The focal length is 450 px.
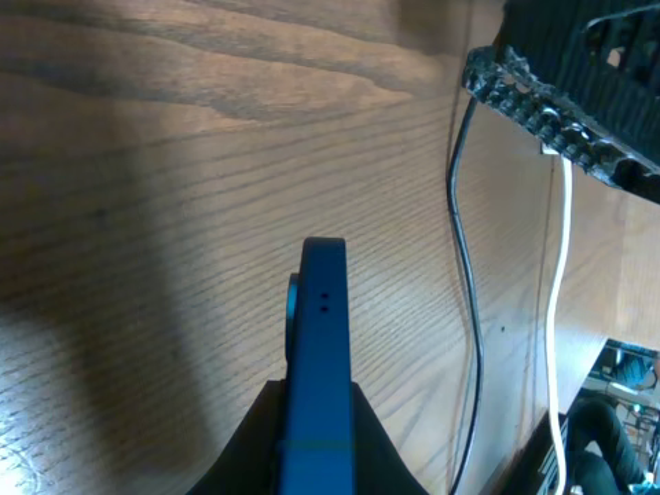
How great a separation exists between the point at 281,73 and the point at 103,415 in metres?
0.129

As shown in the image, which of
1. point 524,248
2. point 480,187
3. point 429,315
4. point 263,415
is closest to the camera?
point 263,415

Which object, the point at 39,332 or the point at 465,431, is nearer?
the point at 39,332

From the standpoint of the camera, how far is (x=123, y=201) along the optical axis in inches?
4.95

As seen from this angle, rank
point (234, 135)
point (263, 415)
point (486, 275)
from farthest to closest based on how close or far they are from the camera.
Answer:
point (486, 275) → point (234, 135) → point (263, 415)

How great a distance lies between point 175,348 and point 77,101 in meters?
0.080

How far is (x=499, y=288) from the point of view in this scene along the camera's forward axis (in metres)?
0.363

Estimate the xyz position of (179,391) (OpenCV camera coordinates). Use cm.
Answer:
(-5.1, 4.9, 14.9)

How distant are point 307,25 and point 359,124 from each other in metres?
0.049

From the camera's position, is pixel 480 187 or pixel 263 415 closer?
pixel 263 415

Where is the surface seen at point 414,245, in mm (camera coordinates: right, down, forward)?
(47, -1, 253)

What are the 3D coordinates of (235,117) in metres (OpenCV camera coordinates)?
(-0.032, -0.044, 0.151)

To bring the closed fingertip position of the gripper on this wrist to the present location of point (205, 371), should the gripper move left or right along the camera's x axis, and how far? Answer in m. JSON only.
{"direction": "left", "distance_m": 0.040}

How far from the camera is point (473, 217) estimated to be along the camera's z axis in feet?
1.011

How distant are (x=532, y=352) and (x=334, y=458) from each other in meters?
0.454

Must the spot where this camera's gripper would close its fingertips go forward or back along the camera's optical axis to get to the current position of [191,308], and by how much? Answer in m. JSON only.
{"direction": "forward", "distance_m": 0.054}

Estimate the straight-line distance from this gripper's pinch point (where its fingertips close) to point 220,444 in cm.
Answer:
9.0

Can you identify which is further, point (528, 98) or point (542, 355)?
point (542, 355)

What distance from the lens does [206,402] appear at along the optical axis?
159mm

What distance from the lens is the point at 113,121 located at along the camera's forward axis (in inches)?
4.75

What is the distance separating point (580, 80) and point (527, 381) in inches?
17.44

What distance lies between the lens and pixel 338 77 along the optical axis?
0.187 meters

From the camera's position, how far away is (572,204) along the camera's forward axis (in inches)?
19.35

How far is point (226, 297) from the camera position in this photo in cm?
15.9

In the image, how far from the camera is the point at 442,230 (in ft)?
0.908

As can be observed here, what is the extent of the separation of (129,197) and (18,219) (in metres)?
0.029

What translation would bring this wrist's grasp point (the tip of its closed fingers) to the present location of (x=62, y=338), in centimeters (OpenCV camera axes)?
(-6.9, -0.9, 2.4)
